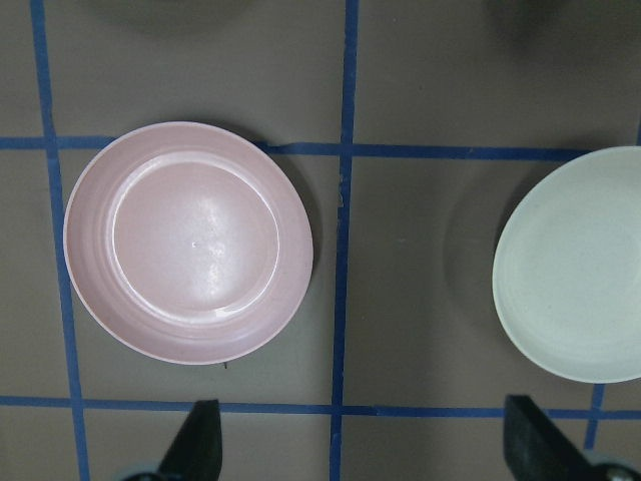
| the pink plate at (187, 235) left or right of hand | Left. |
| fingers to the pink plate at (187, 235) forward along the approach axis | 245 millimetres. |
